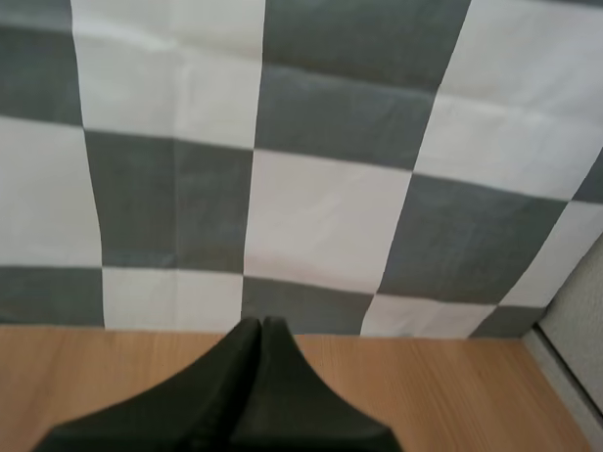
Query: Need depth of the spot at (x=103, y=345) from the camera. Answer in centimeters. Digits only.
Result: 42.5
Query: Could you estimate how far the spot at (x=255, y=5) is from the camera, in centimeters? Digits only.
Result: 30.0
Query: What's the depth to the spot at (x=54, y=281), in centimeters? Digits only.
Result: 41.5
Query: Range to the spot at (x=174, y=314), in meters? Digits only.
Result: 0.452
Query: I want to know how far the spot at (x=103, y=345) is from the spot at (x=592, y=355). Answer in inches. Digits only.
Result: 21.8
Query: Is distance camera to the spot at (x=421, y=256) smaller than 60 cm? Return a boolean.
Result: True
